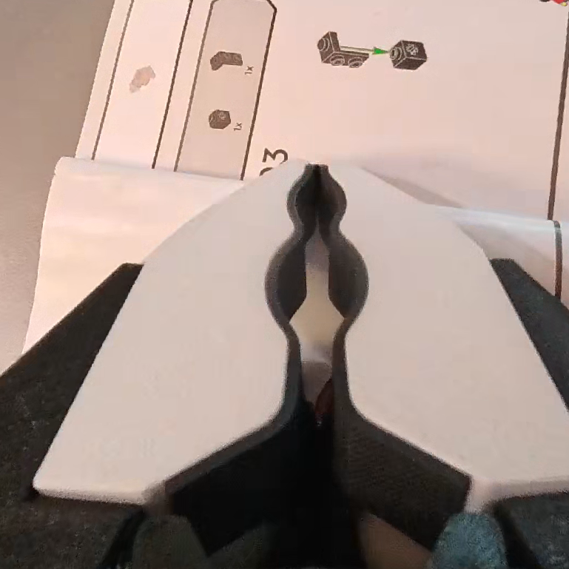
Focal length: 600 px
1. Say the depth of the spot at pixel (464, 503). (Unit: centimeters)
Around 6.6 centimeters.
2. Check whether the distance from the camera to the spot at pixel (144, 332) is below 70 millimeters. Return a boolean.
false
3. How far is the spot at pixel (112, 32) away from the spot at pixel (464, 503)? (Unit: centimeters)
Straight line: 14.6 centimeters.
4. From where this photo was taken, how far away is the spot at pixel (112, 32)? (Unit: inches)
6.2 inches or so.
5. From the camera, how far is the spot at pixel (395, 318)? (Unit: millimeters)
Approximately 85 millimeters.
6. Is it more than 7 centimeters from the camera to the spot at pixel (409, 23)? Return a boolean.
true
